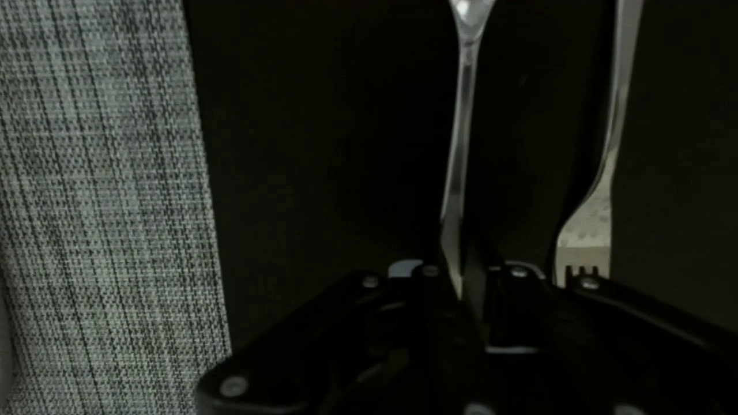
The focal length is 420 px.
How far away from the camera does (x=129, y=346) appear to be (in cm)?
19.2

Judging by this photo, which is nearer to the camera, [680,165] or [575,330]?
[575,330]

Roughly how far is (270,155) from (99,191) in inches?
2.79

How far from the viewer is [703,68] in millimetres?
148

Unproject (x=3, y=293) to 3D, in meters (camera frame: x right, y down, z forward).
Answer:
(-0.159, 0.036, 0.183)

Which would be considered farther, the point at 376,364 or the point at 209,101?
the point at 209,101

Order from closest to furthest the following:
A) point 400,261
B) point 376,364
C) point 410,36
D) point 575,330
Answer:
1. point 575,330
2. point 376,364
3. point 410,36
4. point 400,261

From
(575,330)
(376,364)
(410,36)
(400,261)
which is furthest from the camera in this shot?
(400,261)

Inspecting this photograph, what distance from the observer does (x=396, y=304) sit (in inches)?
4.72

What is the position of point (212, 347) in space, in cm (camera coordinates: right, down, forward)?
(-7.2, 6.3, 19.1)

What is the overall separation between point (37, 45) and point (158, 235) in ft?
0.261

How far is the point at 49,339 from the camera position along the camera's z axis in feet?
0.627

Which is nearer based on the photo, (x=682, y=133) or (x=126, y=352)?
(x=682, y=133)

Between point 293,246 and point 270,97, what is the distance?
0.198 ft

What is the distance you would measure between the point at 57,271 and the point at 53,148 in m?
0.054

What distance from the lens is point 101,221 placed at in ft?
0.567

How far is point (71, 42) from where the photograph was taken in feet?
0.493

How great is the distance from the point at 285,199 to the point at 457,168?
0.069 m

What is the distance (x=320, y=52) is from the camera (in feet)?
0.494

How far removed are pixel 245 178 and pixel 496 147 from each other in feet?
0.319

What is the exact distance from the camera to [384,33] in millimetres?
148

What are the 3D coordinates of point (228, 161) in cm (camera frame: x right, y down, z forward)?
(-5.6, -1.9, 16.4)

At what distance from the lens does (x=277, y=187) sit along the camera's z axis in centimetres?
16.7
